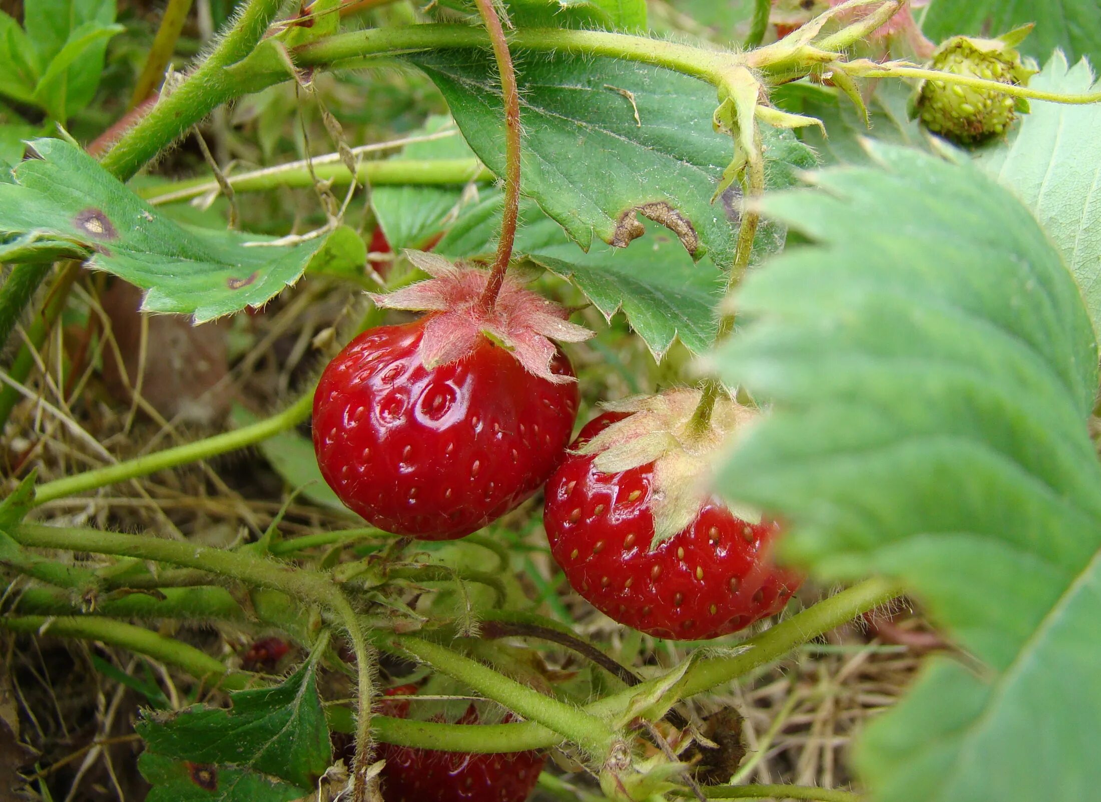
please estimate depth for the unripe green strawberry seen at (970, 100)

15.3 cm

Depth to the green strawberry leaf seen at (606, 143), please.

14.0 cm

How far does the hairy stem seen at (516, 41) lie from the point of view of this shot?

13.4 cm

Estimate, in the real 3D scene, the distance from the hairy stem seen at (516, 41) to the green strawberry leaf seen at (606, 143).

1.5 cm

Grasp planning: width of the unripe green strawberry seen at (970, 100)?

1.2 cm

